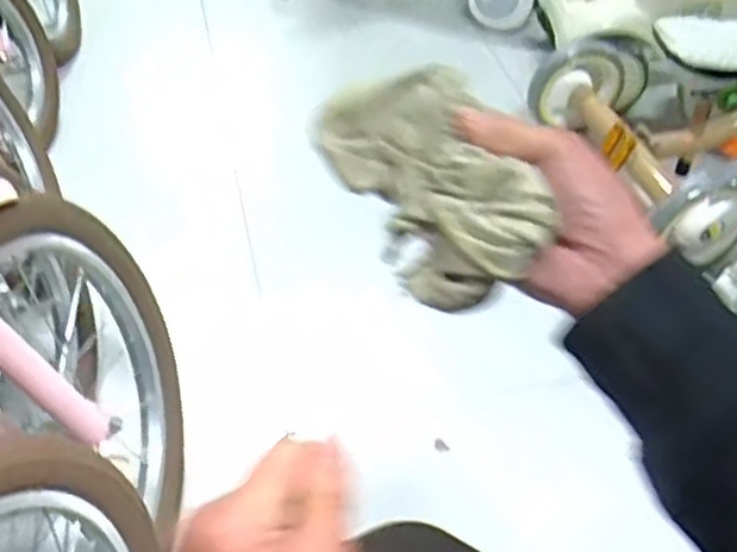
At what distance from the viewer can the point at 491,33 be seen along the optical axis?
1710mm

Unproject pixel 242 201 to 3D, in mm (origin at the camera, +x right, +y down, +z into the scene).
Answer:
(-211, -124, 1337)

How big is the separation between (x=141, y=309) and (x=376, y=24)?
122.0cm

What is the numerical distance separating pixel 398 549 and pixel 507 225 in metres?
0.183

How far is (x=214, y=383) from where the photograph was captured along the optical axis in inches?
44.93

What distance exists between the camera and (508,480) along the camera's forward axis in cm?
97.0

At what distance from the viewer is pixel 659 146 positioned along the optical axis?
4.257 ft

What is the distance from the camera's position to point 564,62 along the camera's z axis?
1.408 m

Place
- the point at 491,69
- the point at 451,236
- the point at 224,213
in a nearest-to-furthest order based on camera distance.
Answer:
the point at 451,236
the point at 224,213
the point at 491,69

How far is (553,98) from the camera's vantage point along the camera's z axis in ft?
4.742

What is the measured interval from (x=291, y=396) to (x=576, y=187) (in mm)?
784

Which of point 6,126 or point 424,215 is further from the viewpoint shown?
point 6,126

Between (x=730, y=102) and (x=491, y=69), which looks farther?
(x=491, y=69)

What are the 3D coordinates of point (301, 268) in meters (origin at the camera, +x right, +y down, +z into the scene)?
(-0.097, -0.011, 1.165)

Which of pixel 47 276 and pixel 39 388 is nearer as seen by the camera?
pixel 39 388

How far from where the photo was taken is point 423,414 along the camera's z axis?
3.296 ft

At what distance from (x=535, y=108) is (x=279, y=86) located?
19.99 inches

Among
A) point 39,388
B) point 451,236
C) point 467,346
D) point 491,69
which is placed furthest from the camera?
point 491,69

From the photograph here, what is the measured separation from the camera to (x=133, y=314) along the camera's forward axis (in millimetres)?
887

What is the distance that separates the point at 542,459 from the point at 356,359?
26.6 centimetres

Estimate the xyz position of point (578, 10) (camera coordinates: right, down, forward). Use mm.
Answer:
(413, -524, 1560)

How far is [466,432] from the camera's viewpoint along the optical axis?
3.202 feet

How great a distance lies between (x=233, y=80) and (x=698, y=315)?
1.401 m
